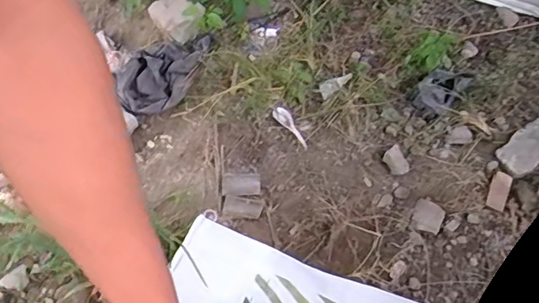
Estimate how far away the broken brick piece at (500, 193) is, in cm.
97.7
